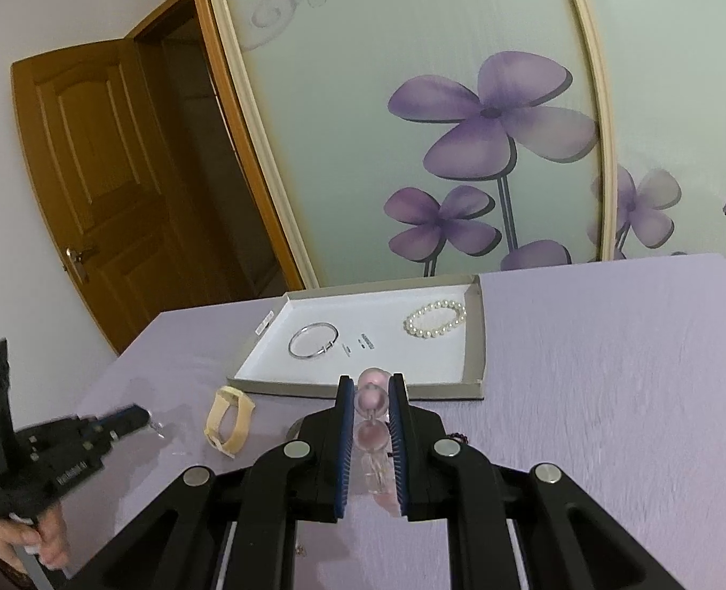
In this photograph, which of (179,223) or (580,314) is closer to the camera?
(580,314)

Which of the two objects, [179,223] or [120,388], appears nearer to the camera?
[120,388]

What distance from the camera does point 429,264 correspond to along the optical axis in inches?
32.75

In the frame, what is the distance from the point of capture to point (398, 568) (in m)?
0.168

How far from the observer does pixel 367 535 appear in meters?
0.197

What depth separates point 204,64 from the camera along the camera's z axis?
1.796 m

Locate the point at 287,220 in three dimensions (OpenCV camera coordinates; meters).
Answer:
(-0.196, -0.195, 0.829)

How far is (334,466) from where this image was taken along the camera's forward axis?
0.071 metres

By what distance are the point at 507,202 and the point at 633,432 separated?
2.022 ft

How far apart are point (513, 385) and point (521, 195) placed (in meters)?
0.555

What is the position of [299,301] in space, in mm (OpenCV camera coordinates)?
(-99, 11, 508)

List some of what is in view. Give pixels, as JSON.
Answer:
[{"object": "pink bead bracelet", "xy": [372, 399]}]

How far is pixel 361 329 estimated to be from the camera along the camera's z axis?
1.377 ft

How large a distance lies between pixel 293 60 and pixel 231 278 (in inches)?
64.96

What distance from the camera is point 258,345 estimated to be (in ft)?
1.416

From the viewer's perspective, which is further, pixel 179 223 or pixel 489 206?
pixel 179 223

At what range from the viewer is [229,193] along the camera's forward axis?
6.902 feet

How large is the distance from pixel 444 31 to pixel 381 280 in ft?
2.132
